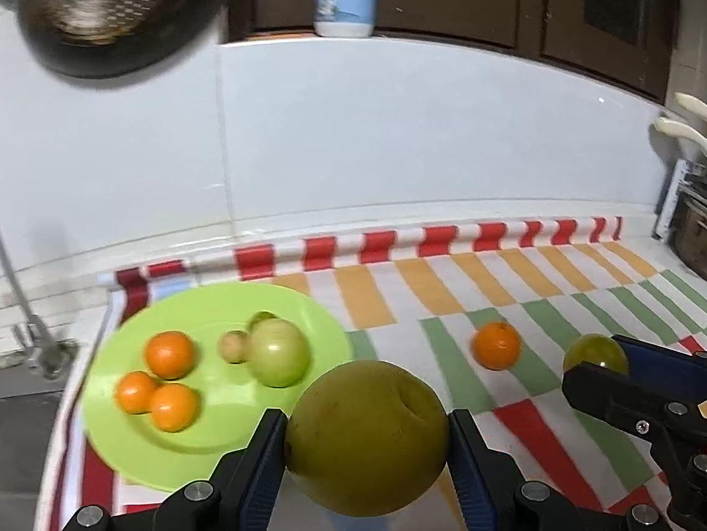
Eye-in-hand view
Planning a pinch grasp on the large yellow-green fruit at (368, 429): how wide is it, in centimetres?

5 cm.

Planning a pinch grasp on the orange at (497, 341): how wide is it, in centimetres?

4 cm.

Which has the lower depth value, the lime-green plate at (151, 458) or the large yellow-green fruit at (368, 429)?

The large yellow-green fruit.

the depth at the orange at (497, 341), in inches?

12 in.

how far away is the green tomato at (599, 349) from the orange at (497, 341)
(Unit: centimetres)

16 cm.

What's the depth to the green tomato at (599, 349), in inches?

5 in.

